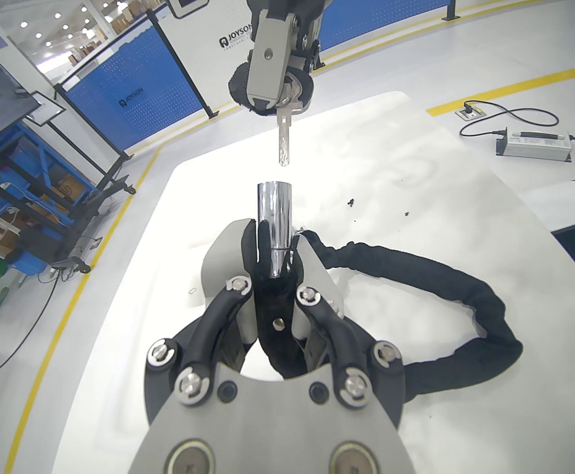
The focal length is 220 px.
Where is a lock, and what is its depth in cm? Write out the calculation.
Location: (276, 202)
Opposite edges: (274, 181), (276, 277)
Apparent size = √((276 - 274)² + (277 - 181)²) = 96 px
Real size ≈ 5.3 cm
Depth = focal length × real size / apparent size = 220 × 5.3 / 96 = 12.1 cm
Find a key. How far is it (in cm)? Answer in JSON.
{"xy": [284, 138], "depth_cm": 15.5}
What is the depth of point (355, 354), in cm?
6.9
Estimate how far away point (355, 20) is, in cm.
209.3
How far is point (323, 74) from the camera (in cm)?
224.6
